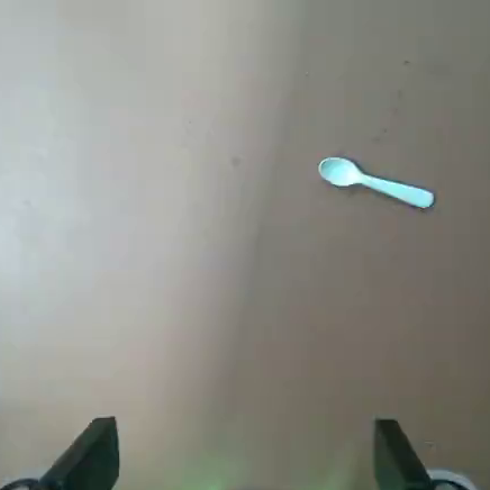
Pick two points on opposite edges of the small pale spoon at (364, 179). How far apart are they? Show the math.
True size: about 16.1 cm
Edges: (318, 164), (433, 203)
Apparent size = sqrt((433 - 318)^2 + (203 - 164)^2) = 121 px
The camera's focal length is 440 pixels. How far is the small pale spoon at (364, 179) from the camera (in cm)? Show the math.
Depth = focal length * true size / apparent size = 440 * 16.1 / 121 = 58.5 cm
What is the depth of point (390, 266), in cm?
59.7
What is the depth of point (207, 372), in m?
0.636
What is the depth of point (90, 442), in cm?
12.0
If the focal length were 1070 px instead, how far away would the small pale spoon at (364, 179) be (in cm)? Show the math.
Depth = focal length * true size / apparent size = 1070 * 16.1 / 121 = 142.4 cm
